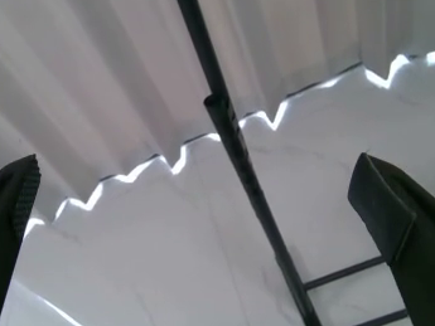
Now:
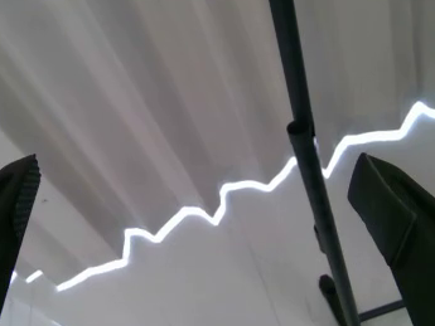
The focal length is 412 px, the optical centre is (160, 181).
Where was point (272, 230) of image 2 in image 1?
[237, 208]
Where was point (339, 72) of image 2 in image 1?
[304, 57]
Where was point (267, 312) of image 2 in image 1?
[228, 282]
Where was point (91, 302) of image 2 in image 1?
[67, 275]
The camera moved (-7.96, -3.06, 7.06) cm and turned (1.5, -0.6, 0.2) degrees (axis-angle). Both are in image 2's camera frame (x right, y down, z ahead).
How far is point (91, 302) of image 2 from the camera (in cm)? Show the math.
Match in image 1: (67, 275)
Lens distortion: small
With the camera's turn undone = (67, 275) rotated by (-1.5, 0.6, -0.2) degrees = (71, 287)
Disparity in x = 71 - 91 = -20 px
Pixels from centre = 71 - 160 = -89 px
Depth = (focal length * move right - pixels from centre * move ahead) / disparity = (412 * (-7.96) - (-89) * 7.06) / (-20) = (-3279.52 - (-628.34)) / (-20) = -2651.18 / (-20) = 132.6 cm
